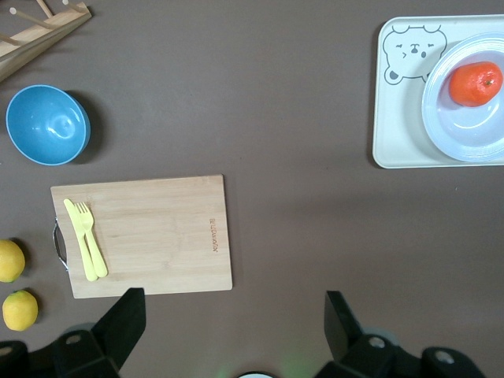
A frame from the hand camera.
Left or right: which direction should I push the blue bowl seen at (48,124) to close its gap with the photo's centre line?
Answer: Right.
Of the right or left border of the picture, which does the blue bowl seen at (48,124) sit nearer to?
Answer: Left.
